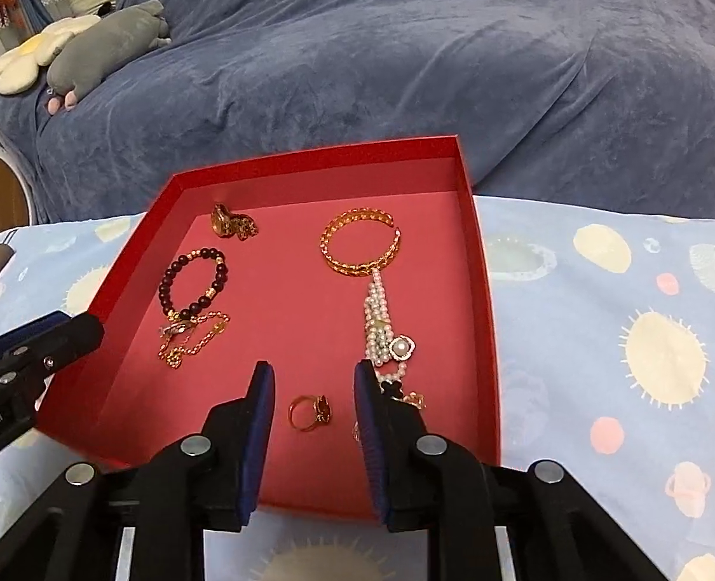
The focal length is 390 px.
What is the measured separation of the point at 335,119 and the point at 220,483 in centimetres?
67.8

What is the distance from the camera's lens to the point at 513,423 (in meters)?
0.18

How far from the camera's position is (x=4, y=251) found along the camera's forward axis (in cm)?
36.0

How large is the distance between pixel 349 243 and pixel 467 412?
5.68 inches

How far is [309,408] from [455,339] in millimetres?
88

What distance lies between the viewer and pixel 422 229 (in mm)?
271

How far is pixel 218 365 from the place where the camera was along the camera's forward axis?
0.751 ft

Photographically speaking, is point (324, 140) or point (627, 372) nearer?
point (627, 372)

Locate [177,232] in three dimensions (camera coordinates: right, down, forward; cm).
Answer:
(-15.3, -4.9, 30.6)

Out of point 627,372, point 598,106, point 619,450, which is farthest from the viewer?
point 598,106

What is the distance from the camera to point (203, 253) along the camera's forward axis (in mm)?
292

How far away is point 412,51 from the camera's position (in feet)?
1.87

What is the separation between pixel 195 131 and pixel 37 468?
2.337ft

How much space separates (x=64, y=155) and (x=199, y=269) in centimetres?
91.0

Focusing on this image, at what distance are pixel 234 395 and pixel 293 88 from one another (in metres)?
0.60

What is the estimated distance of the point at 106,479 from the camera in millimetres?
61

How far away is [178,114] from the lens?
0.69 meters

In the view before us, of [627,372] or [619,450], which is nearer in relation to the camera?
[619,450]

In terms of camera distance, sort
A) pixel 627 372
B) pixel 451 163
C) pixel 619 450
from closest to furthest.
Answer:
pixel 619 450 → pixel 627 372 → pixel 451 163

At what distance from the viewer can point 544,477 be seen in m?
0.07

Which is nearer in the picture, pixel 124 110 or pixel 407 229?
pixel 407 229

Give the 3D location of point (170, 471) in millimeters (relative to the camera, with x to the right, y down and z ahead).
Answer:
(-36, 37, 65)

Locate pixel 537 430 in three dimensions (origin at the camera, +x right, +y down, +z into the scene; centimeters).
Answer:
(9.1, 7.0, 17.3)
